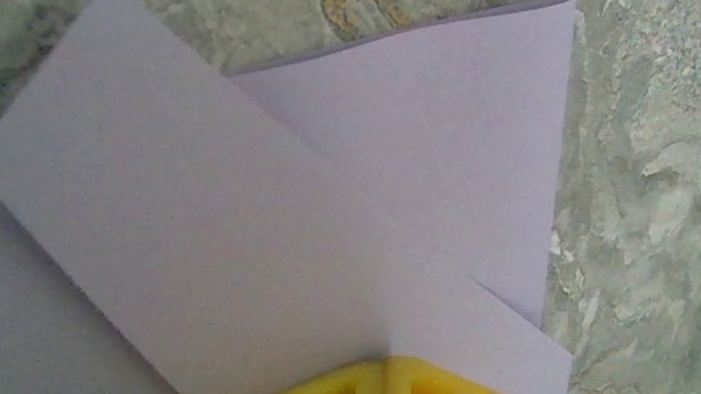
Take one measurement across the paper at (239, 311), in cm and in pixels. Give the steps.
Actual span ≈ 2.9 cm
Endpoints: (176, 389), (348, 180)
Apparent span = √((348 - 176)² + (389 - 180)²) = 271 px
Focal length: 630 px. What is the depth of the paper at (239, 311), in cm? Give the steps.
Distance from the camera = focal length × actual span / apparent span = 630 × 2.9 / 271 = 6.7 cm
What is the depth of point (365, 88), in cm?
7.4
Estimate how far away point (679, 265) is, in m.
0.172
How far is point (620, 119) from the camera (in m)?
0.123
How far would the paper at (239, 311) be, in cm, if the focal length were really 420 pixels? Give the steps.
Distance from the camera = focal length × actual span / apparent span = 420 × 2.9 / 271 = 4.5 cm
